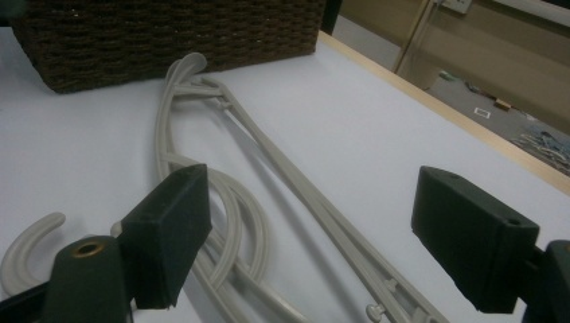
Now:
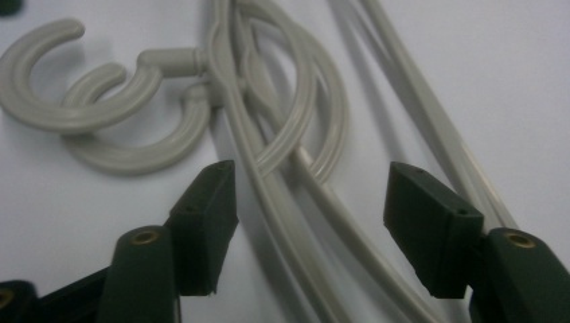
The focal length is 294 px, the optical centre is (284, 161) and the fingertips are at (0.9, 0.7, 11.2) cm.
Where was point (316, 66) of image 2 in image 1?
[233, 192]
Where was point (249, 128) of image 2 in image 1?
[199, 256]
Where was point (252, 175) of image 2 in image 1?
[208, 291]
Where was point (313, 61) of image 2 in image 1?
[230, 189]
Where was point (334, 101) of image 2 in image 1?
[252, 211]
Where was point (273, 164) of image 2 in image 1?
[222, 277]
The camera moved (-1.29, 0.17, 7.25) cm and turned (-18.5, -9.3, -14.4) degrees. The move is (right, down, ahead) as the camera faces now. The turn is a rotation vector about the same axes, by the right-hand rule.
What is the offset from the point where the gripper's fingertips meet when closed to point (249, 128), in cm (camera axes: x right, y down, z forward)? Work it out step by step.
Match in image 1: (199, 256)
Lens distortion: small
Without the rotation = (199, 256) rotated by (18.5, 9.3, 14.4) degrees = (243, 141)
Disparity in y = 141 - 128 = 13 px
Pixels from centre = 141 - 161 = -20 px
Depth = (focal length × move down - pixels from centre × move ahead) / disparity = (294 × 0.17 - (-20) × 7.25) / 13 = (49.98 - (-145)) / 13 = 194.98 / 13 = 15.0 cm
Right of the camera = (x - centre x) × depth / focal length = (249 - 284) × 15.0 / 294 = -1.8 cm
Down from the camera = (y - centre y) × depth / focal length = (128 - 161) × 15.0 / 294 = -1.7 cm
From the fingertips = (right, down, depth) - fingertips = (-1.8, -1.7, 15.0) - (0.9, 0.7, 11.2) = (-2.7, -2.4, 3.8) cm
Between the fingers? no
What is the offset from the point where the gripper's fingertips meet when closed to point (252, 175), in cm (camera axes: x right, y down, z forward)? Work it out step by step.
Match in image 1: (208, 291)
Lens distortion: small
Without the rotation = (208, 291) rotated by (18.5, 9.3, 14.4) degrees = (245, 173)
Disparity in x = 245 - 252 = -7 px, too small to triangulate
Depth by eye ≈ 12.7 cm
Right of the camera = (x - centre x) × depth / focal length = (252 - 284) × 12.7 / 294 = -1.4 cm
Down from the camera = (y - centre y) × depth / focal length = (175 - 161) × 12.7 / 294 = 0.6 cm
From the fingertips = (right, down, depth) - fingertips = (-1.4, 0.6, 12.7) - (0.9, 0.7, 11.2) = (-2.3, -0.1, 1.5) cm
Between the fingers? maybe
